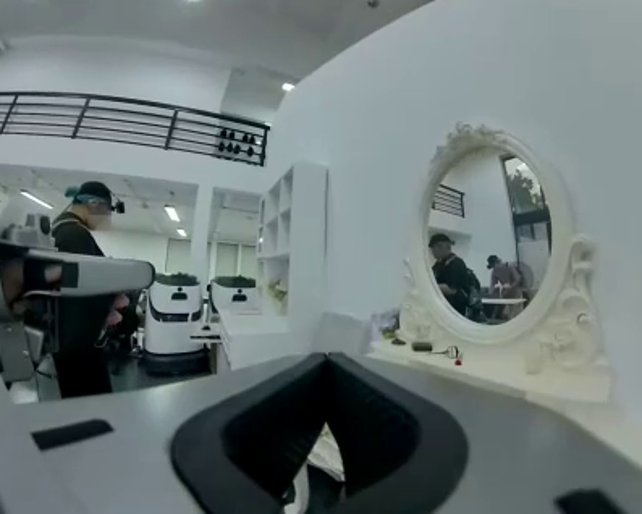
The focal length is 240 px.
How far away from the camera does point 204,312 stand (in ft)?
8.04

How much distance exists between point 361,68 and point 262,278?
5.731ft

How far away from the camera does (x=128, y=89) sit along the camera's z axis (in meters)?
2.72

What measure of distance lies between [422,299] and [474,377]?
0.34m

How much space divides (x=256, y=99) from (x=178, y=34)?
180.3cm

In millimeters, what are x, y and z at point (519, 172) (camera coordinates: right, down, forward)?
(560, -229, 545)

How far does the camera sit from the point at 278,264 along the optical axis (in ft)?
6.39

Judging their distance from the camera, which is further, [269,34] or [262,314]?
[269,34]

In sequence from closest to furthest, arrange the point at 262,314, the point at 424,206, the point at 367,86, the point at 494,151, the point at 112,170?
the point at 494,151 → the point at 424,206 → the point at 367,86 → the point at 262,314 → the point at 112,170

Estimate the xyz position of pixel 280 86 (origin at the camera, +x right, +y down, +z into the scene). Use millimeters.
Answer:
(-786, -3245, 3992)

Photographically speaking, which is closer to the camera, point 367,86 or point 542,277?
point 542,277

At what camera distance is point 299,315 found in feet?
4.75

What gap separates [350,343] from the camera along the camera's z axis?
1.16 m

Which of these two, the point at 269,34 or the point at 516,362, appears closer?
the point at 516,362

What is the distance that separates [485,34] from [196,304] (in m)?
2.89

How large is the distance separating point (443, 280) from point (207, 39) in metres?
4.87

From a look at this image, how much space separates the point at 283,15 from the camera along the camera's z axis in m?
2.86

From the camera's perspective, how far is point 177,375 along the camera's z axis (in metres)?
2.07

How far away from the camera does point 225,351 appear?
149.6 cm

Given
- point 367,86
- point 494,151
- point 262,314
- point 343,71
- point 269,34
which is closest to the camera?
point 494,151

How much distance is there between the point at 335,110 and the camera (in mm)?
1558

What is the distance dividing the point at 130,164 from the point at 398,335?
3.70m

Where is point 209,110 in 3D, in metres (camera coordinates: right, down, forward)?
(-1.812, -2.328, 3.326)
